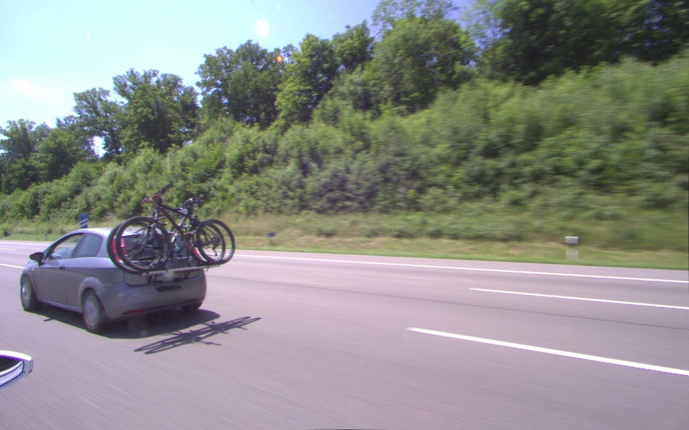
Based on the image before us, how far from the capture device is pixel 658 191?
51.5 feet

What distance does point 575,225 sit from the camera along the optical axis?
15.9 metres

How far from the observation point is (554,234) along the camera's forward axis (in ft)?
53.4

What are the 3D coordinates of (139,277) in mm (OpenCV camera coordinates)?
(-2545, 663, 4359)

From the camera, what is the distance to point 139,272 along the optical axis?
4.39 m

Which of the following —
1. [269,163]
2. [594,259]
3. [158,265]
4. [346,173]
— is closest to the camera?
[158,265]

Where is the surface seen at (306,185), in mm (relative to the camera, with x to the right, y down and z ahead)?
(-2953, -2704, 27071)

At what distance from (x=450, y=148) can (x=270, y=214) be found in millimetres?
14454

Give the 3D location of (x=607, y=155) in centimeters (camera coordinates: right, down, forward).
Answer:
(1398, -339, 1874)

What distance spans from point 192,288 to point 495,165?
19.8m

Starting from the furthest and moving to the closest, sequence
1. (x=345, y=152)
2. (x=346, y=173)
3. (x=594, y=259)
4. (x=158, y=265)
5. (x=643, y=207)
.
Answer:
1. (x=345, y=152)
2. (x=346, y=173)
3. (x=643, y=207)
4. (x=594, y=259)
5. (x=158, y=265)

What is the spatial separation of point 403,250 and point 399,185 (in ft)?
18.3

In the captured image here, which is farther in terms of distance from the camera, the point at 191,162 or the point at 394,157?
the point at 191,162

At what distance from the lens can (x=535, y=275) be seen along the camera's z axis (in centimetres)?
1060

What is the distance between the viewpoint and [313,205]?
26.0 metres

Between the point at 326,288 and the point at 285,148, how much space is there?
89.8ft

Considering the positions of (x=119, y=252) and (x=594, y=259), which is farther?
(x=594, y=259)

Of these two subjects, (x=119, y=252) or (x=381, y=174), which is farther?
(x=381, y=174)

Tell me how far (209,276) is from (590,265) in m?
13.6

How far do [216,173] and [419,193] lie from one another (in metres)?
23.7

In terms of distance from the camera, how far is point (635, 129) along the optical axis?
18.3m

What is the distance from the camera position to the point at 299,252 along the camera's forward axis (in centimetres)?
1995

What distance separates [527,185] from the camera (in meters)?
19.3
